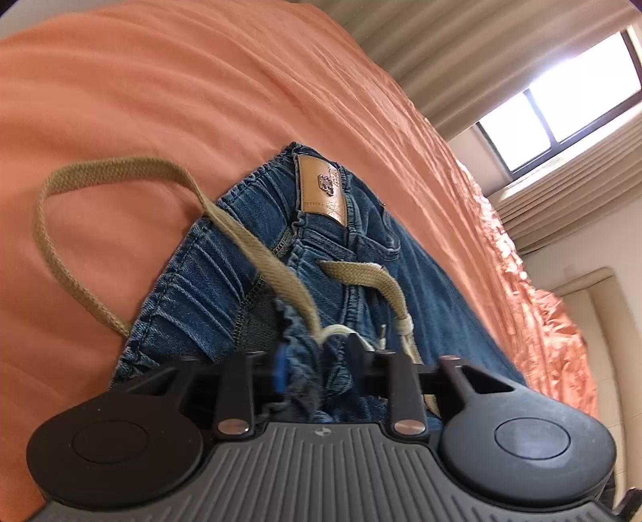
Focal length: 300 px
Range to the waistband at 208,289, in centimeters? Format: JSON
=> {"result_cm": 14.6}
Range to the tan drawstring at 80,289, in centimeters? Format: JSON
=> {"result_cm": 9.3}
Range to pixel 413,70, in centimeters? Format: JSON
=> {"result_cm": 135.8}
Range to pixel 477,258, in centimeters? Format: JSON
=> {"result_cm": 62.7}
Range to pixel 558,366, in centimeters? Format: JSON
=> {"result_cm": 103.3}
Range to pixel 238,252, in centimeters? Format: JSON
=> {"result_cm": 16.8}
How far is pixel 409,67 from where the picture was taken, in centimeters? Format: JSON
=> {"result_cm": 134.8}
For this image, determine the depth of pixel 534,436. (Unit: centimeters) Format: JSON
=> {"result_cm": 4.9}
